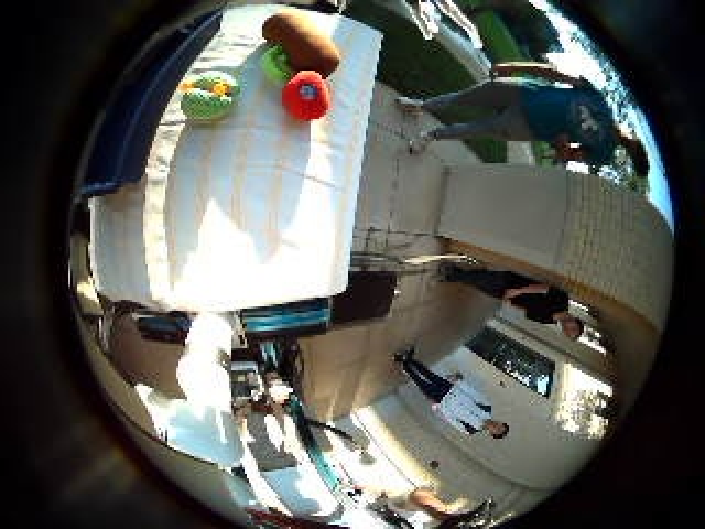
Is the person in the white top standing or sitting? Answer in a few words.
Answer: Standing up
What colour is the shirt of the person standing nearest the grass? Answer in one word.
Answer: Teal
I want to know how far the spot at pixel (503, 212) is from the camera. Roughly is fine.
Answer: roughly 1125 millimetres
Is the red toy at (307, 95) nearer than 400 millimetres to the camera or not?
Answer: yes
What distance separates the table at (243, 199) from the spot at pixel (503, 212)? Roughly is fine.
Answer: roughly 1614 millimetres
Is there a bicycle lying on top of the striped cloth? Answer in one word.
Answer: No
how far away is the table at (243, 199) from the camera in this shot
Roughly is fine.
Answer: roughly 225 millimetres
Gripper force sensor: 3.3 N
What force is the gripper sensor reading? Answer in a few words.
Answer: 3.3 N
